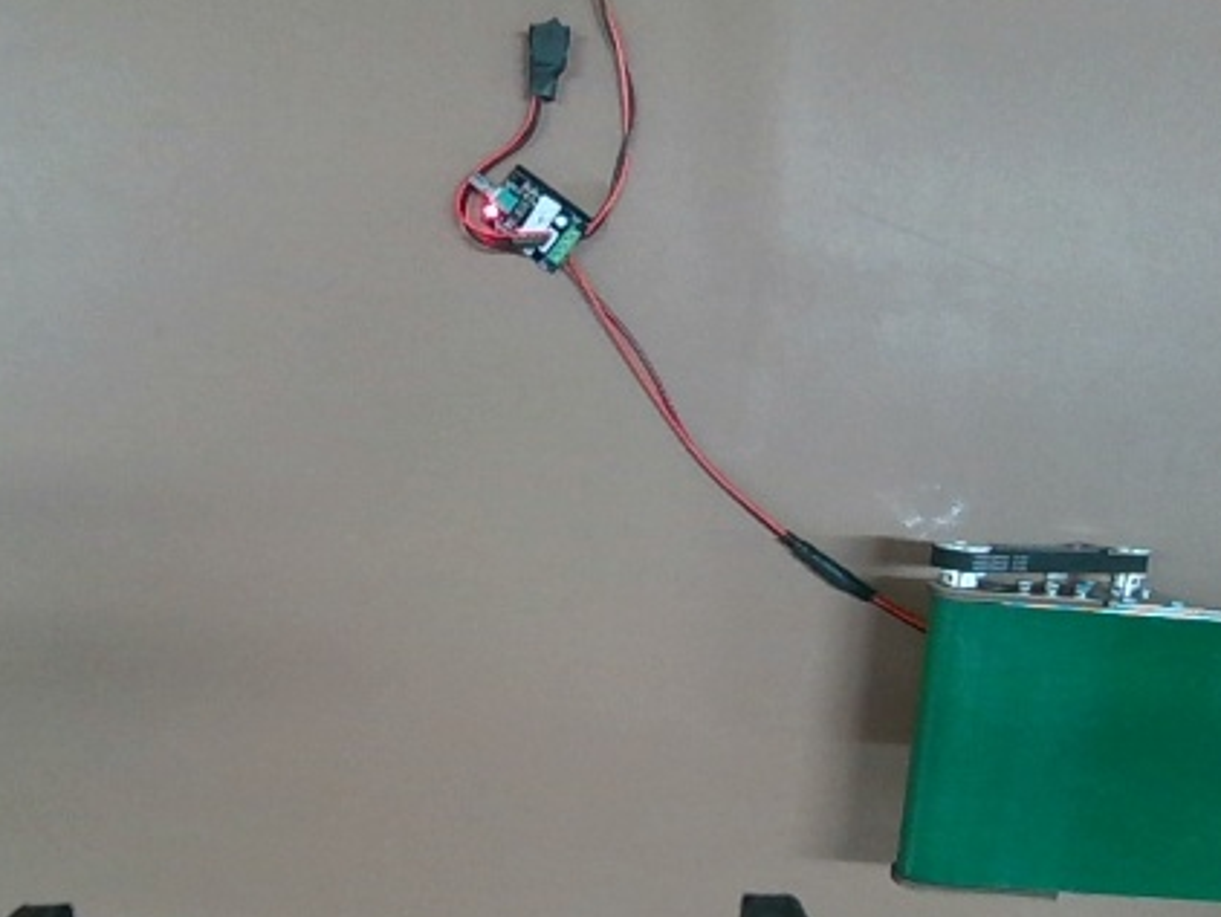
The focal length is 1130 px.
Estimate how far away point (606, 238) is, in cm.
59.5
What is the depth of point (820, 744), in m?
0.635
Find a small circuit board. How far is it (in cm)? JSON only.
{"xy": [539, 215], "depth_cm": 58.1}
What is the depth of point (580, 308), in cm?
60.0
